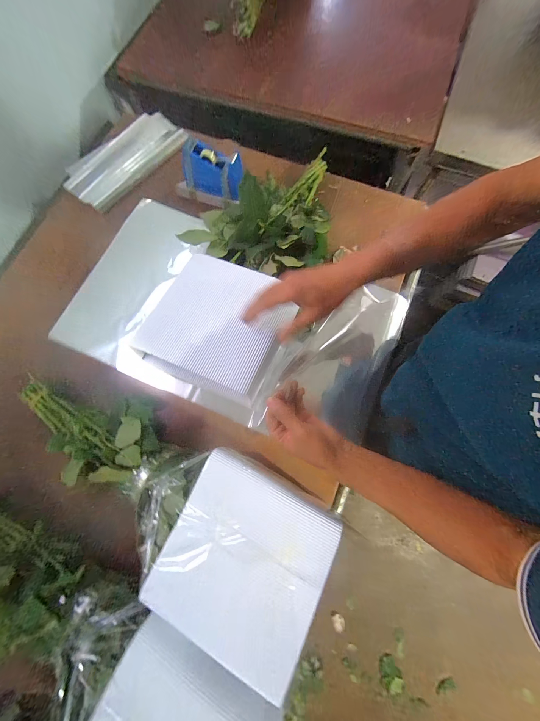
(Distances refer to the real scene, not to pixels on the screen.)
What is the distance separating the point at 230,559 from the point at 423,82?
1.672 meters

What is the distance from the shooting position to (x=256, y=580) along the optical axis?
1.073 ft

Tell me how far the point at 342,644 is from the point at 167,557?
1113 millimetres

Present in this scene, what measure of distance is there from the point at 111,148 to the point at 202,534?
0.955 m

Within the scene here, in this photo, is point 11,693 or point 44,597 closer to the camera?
point 44,597

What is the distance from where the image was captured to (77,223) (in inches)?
24.18

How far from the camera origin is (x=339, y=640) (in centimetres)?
97.8

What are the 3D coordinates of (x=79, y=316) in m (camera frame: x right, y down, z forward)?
(-0.423, -0.098, 0.559)

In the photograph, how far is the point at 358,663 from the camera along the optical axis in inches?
37.08

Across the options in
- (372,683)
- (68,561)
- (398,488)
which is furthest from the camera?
(372,683)

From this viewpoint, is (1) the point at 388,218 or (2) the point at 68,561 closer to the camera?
(2) the point at 68,561

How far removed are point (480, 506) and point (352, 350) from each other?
375 mm

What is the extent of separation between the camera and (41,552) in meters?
0.427

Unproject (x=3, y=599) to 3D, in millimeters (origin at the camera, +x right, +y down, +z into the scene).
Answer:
(-383, 343, 363)

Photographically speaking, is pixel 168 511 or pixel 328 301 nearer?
pixel 328 301

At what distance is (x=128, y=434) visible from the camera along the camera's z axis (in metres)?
0.431

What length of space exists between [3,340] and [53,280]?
20.3 centimetres

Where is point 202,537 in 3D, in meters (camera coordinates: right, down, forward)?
(-0.092, 0.241, 0.344)

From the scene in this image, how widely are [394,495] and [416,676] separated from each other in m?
1.260

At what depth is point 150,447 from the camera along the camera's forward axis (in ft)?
1.439

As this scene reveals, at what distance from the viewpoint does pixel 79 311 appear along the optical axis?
22.09 inches

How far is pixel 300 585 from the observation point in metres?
0.317

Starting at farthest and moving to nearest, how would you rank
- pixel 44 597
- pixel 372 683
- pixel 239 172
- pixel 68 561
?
pixel 372 683 > pixel 239 172 > pixel 68 561 > pixel 44 597
